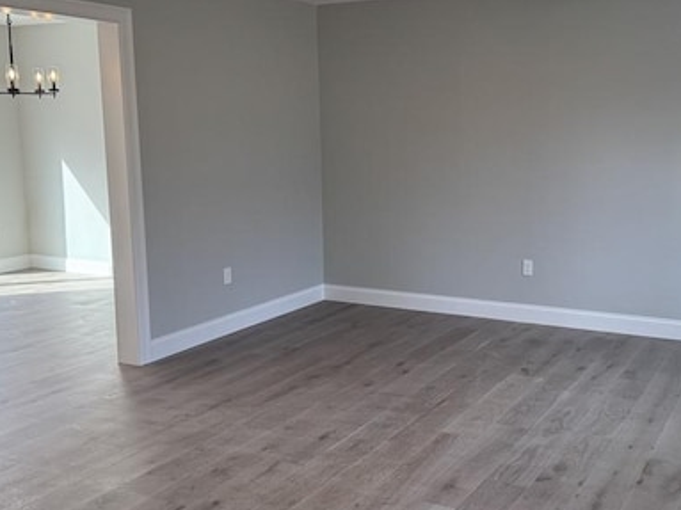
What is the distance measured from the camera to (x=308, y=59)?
20.6ft

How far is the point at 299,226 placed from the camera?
20.9 feet

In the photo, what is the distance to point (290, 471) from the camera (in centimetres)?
343

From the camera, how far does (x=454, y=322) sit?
5.87 m

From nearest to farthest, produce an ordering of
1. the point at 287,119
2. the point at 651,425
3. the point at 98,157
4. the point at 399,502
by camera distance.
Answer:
1. the point at 399,502
2. the point at 651,425
3. the point at 287,119
4. the point at 98,157

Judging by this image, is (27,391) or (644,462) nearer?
(644,462)

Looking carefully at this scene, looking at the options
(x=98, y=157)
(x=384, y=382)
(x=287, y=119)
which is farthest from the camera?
(x=98, y=157)

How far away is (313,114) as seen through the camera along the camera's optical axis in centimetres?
641

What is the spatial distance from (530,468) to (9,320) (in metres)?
4.59

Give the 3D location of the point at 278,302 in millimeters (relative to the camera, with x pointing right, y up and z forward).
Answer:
(-482, -379, 6182)

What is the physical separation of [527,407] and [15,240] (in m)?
6.48

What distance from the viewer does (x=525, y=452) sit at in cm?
351

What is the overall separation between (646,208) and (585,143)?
633 millimetres

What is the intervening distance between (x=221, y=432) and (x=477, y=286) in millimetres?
2739

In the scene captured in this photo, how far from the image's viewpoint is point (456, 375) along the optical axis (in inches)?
182

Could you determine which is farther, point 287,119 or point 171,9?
point 287,119

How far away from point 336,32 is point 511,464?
405 centimetres

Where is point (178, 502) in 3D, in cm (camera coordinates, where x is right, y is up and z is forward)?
(-64, -99, 320)

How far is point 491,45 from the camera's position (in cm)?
559

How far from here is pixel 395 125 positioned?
241 inches

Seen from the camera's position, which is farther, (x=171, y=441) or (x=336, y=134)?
(x=336, y=134)

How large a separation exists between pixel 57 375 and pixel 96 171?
146 inches

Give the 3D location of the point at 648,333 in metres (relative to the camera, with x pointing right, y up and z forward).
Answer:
(2.18, -0.56, 5.27)
